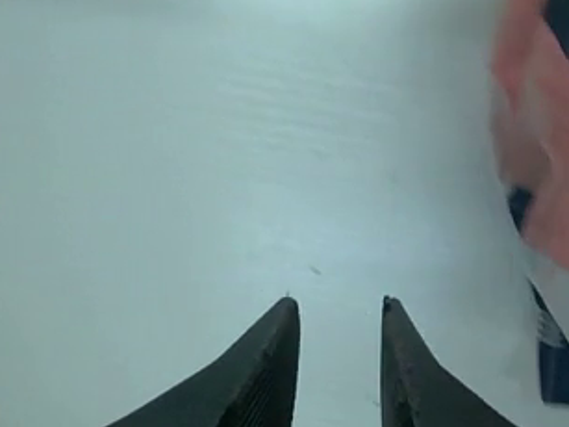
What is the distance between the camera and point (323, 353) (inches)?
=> Point (323, 353) sits about 10.3 in away.
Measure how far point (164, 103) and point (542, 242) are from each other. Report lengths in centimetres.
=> 13.0 cm or so.
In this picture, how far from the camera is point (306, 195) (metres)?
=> 0.241 m.
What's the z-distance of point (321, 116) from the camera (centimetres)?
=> It's about 23.0 cm away.
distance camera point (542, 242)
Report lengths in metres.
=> It's roughly 0.223 m from the lens.
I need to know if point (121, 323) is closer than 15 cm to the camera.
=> no
